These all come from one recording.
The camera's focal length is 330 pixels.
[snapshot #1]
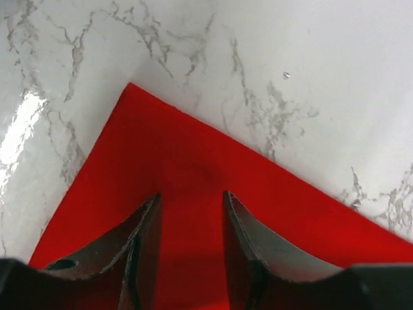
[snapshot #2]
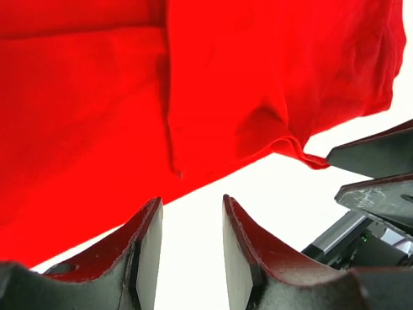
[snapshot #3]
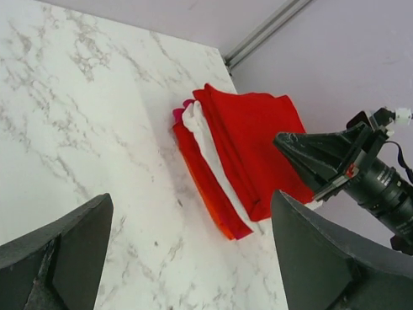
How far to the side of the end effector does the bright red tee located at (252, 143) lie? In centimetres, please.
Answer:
Right by 8.9cm.
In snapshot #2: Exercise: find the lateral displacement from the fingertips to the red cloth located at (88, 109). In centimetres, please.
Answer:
Left by 4.9cm.
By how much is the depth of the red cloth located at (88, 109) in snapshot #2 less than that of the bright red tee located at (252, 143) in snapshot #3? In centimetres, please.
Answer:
32.9cm.
